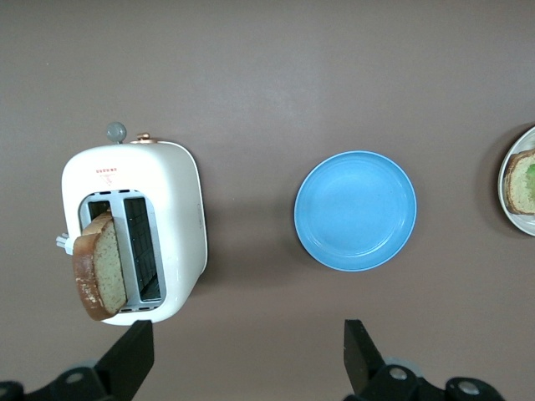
(1) Judging by true size rather than image size, which is smaller: the blue plate @ (x=355, y=202) or the tan bread slice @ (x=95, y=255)?
Solution: tan bread slice
(2) Tell me the move, in the camera's own directions (left/right, up/down, forward/back), that brings the toaster @ (x=144, y=180) to where the blue plate @ (x=355, y=202) is. I need it in centimeters. Positive means right and down and forward.
Solution: (28.4, 2.5, 17.0)
(3) Which way does the tan bread slice need to move relative to the camera to reach the blue plate @ (x=355, y=202), farther or closer?
Solution: farther
